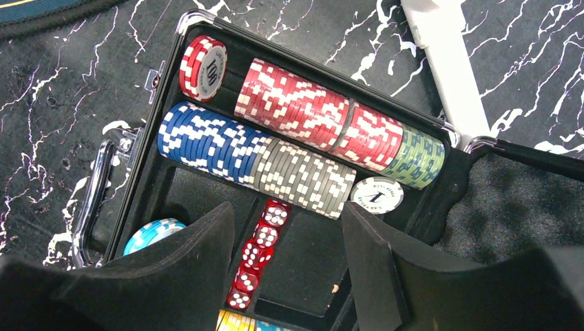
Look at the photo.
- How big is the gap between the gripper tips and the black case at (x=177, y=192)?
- 12.0 cm
